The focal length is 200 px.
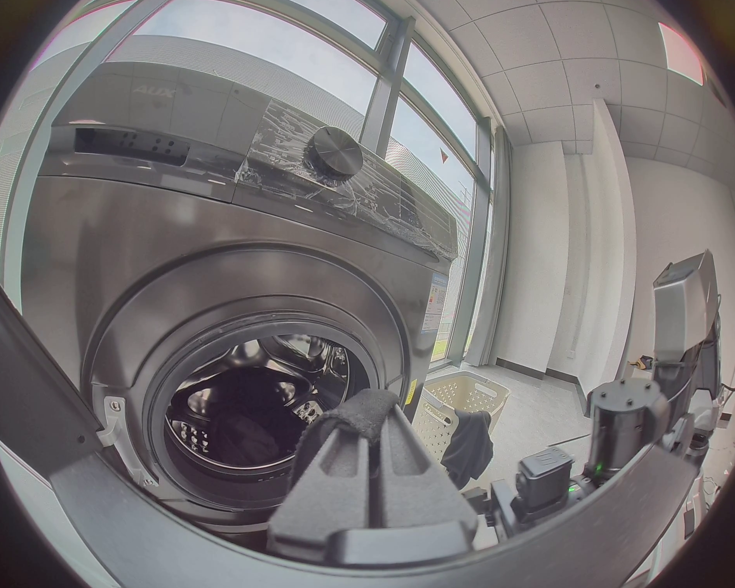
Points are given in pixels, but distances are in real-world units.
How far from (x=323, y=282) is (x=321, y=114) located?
3.479 ft

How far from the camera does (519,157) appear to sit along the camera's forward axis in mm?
1890

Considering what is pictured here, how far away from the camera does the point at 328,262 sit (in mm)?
211

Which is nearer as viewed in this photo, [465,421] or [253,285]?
[253,285]

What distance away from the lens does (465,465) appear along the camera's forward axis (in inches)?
17.28

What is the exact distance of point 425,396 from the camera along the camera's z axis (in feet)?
2.00

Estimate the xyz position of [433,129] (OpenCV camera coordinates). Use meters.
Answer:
(0.527, -1.310, 1.298)

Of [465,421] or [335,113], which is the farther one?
[335,113]

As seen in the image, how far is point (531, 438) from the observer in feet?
2.54

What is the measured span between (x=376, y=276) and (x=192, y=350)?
0.694 feet

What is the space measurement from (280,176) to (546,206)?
8.834 ft

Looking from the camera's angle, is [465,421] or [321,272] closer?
[321,272]

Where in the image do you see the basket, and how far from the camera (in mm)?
(462,386), 834 mm

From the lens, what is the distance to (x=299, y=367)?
53.6 centimetres

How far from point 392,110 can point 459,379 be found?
4.642 feet

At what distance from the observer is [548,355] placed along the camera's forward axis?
1635 mm

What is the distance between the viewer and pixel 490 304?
1.88 metres

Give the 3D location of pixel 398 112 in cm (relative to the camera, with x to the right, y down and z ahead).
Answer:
(20.1, -119.0, 104.2)
